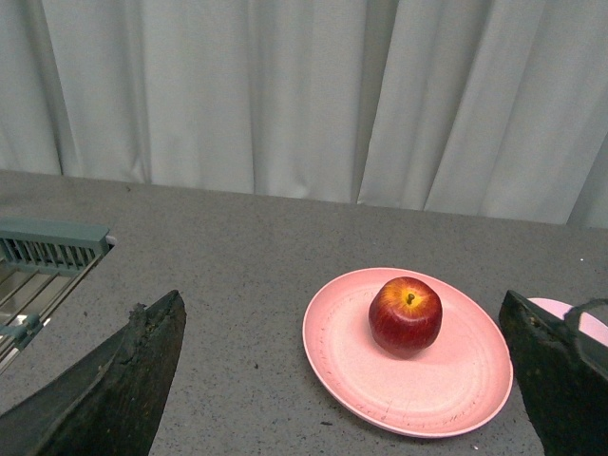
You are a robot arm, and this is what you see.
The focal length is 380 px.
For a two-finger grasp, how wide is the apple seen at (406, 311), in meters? approximately 0.074 meters
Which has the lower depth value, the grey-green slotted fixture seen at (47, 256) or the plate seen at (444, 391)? the plate
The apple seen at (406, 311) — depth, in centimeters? approximately 39.2 centimeters
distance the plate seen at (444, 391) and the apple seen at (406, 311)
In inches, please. approximately 3.7 inches
